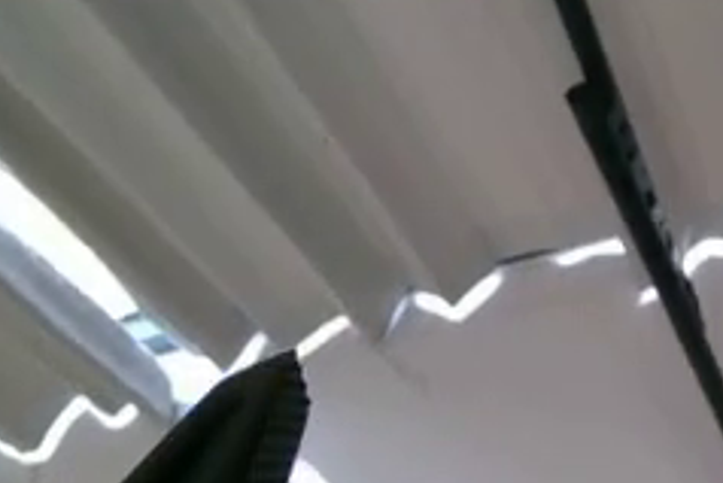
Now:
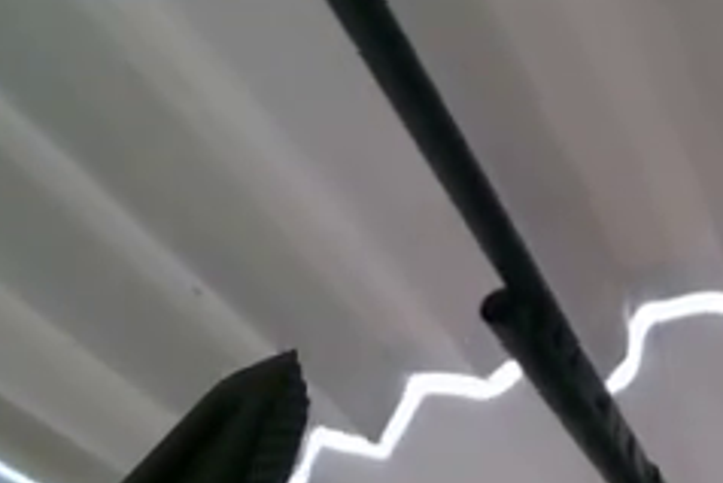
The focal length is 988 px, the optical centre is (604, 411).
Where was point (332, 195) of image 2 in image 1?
[440, 97]
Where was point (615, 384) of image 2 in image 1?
hidden
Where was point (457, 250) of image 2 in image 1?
[541, 159]
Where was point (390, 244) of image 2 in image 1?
[484, 149]
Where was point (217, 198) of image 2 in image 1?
[343, 90]
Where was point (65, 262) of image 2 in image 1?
[209, 136]
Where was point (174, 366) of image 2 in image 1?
[287, 245]
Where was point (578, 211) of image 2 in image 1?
[651, 132]
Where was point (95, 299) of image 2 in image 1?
[230, 173]
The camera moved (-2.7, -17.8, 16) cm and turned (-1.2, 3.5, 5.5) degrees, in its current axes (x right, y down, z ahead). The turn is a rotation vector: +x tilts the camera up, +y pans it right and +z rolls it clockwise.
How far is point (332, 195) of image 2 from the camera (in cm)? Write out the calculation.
Match in image 1: (440, 97)
Lens distortion: small
Without the rotation = (440, 97) rotated by (1.2, -3.5, -5.5) degrees = (345, 90)
Disparity in y = 90 - 195 = -105 px
Pixels from centre = 90 - 411 = -321 px
Depth = (focal length * move down - pixels from centre * move ahead) / disparity = (988 * (-17.8) - (-321) * 16) / (-105) = (-17586.4 - (-5136)) / (-105) = -12450.4 / (-105) = 118.6 cm
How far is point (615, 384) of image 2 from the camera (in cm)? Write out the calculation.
Match in image 1: hidden, so can't triangulate
Estimated depth ~ 138.7 cm
